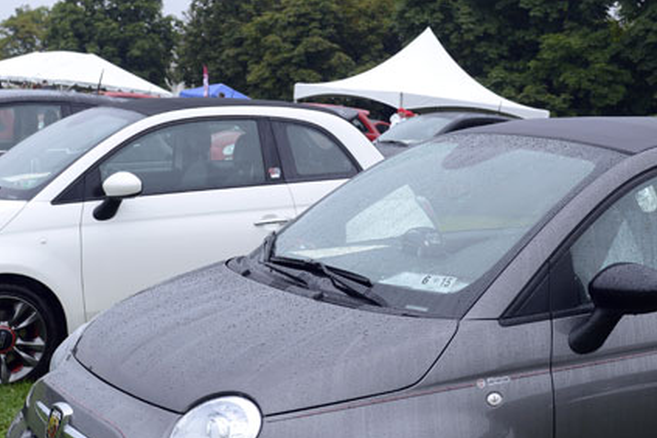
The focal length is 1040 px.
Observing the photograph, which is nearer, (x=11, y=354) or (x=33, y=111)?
(x=11, y=354)

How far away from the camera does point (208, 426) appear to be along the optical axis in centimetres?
293

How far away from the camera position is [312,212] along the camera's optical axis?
4.32 meters

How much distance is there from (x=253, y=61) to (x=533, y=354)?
57.4m

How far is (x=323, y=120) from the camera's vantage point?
696 cm

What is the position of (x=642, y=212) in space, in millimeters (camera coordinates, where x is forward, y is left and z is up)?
(3444, -1062, 24)

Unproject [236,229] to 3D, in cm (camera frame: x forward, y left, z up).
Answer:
(648, 55, -6)

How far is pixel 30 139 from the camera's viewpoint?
7.16 m

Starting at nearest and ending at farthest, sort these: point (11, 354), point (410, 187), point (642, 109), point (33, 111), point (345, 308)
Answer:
point (345, 308) → point (410, 187) → point (11, 354) → point (33, 111) → point (642, 109)

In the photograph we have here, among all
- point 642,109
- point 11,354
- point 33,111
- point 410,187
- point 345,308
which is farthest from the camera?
point 642,109

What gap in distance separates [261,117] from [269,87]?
51.4 metres

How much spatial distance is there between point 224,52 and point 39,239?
5648 centimetres

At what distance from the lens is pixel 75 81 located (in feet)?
92.7

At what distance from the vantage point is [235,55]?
2390 inches

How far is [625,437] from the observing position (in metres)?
3.23

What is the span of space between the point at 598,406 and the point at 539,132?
1.23 metres

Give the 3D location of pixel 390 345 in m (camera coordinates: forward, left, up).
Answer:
(3.04, -0.18, -0.37)

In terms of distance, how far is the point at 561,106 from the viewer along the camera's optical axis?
42403mm

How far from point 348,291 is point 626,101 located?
135 ft

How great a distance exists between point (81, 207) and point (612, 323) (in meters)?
3.86

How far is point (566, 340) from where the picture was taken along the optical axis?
3.17 m

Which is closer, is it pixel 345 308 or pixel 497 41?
pixel 345 308

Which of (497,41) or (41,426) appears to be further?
(497,41)
